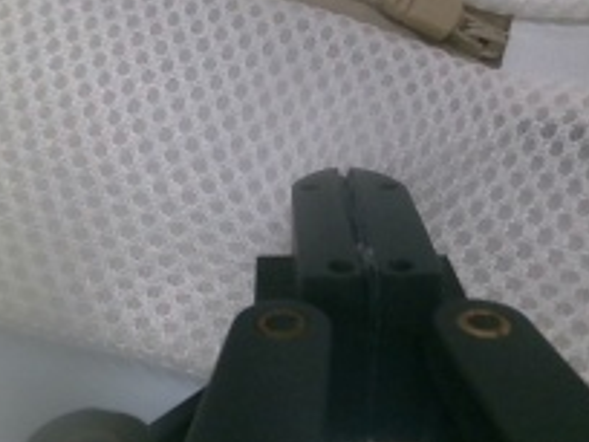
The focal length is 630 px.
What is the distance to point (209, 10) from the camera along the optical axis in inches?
5.27

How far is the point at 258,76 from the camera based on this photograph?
0.125 metres

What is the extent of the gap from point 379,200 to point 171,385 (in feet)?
0.146

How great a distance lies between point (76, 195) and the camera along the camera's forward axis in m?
0.113

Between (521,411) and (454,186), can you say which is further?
(454,186)

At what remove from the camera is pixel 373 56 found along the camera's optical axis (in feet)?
0.410

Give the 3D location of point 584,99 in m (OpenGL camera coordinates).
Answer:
(0.049, 0.020, -0.105)

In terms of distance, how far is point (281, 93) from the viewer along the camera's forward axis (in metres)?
0.123

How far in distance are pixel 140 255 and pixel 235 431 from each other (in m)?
0.059

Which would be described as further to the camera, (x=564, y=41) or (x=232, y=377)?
(x=564, y=41)

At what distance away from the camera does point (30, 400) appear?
0.102m

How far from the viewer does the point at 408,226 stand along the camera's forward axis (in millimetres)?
87

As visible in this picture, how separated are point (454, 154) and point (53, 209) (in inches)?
2.84

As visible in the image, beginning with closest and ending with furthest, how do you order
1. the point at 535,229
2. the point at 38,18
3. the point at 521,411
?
the point at 521,411
the point at 535,229
the point at 38,18

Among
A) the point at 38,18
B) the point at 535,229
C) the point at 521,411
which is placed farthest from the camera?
the point at 38,18

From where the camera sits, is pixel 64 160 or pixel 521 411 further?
pixel 64 160

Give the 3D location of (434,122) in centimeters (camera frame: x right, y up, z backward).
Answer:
(2.6, 1.8, -11.5)

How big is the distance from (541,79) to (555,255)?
35 mm

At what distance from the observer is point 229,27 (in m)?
0.131

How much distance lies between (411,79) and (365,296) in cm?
5.8

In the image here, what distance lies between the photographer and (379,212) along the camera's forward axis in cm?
9.1

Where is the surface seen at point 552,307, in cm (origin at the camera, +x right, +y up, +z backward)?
(4.0, -1.3, -9.7)

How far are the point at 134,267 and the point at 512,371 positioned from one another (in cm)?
6.7
